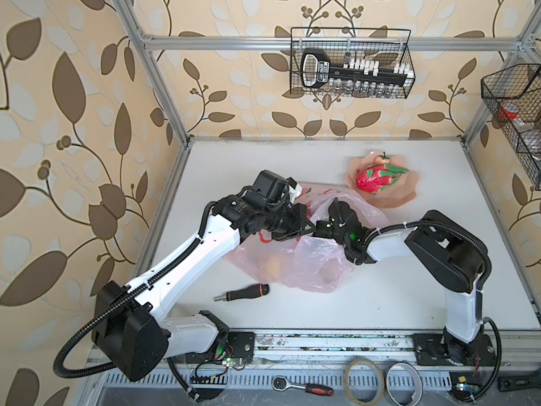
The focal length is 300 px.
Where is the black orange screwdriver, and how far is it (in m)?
(260, 290), 0.819 m
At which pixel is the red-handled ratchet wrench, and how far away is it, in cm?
(279, 383), 69.5 cm
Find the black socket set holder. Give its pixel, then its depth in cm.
(318, 70), 85.6 cm
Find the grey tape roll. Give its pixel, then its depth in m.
(419, 383), 0.710 m
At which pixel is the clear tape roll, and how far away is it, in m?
(380, 372), 0.684 m
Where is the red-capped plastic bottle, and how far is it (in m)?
(536, 125), 0.840 m
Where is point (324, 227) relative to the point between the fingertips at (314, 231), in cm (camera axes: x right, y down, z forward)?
2.9, 0.0, 5.1
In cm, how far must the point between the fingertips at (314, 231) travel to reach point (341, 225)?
7.8
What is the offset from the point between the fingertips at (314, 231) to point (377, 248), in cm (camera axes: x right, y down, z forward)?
14.3, 2.4, -7.7
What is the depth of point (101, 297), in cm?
41.6
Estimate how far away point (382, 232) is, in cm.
67.0
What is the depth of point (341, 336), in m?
0.785
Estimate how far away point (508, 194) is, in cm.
101.8
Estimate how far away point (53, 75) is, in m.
0.640
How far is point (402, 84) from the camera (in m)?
0.870
